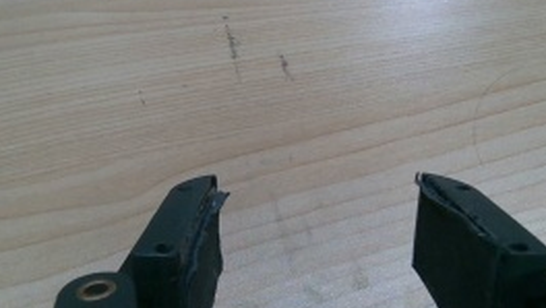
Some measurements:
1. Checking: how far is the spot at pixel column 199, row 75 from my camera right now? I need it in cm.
20.1
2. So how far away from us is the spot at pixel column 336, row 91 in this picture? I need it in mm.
195
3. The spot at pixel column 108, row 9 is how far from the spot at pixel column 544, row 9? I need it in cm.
21.5
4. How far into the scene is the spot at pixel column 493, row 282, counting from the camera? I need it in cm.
7.2
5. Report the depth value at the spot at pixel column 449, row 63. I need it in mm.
205
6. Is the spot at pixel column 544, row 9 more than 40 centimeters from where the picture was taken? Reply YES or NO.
NO.
